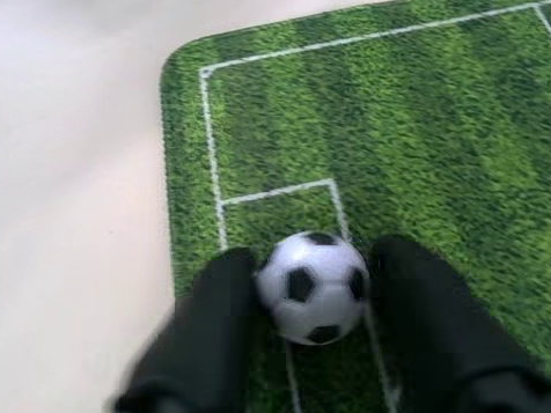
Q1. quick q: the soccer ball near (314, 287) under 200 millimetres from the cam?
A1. yes

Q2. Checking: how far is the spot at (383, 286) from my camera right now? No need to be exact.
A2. Somewhere near 9 centimetres.

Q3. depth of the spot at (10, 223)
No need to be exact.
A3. 13 centimetres, roughly.

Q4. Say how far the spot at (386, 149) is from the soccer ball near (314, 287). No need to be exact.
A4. I get 5 centimetres.

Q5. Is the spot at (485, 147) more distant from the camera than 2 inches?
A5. yes

